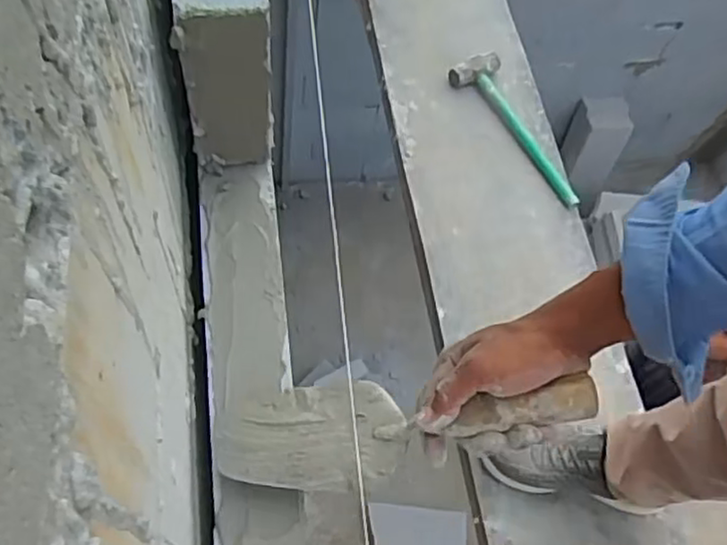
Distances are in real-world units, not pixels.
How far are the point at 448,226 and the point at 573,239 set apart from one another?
0.764ft

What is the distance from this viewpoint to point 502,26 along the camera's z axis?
141.7 cm

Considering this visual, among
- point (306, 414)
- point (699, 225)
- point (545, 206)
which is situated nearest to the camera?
point (699, 225)

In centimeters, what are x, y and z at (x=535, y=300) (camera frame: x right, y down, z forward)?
(29.1, 4.9, 116.5)

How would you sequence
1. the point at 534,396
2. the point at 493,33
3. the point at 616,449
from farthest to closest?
the point at 493,33, the point at 616,449, the point at 534,396

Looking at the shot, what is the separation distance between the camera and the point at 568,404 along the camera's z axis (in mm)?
495

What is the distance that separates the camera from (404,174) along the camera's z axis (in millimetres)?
1258

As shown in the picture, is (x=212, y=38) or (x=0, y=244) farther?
(x=212, y=38)

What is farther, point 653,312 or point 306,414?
point 306,414

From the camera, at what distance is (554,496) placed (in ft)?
3.302

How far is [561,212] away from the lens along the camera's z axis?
125.1 cm

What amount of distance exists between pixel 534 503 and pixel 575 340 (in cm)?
60.3

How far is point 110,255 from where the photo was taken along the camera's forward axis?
31.6 centimetres

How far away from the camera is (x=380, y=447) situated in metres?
0.542

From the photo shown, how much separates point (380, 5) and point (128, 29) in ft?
3.470

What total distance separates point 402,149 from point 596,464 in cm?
65.0

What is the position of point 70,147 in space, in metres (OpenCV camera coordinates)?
(-0.115, -0.049, 0.257)

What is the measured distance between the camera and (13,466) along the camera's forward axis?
0.576ft

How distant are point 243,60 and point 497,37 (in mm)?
964

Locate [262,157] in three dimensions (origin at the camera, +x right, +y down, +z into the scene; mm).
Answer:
(-104, -117, 686)

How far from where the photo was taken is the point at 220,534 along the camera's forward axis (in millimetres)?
534

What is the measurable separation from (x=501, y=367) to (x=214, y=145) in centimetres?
35.6

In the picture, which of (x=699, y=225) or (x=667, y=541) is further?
(x=667, y=541)
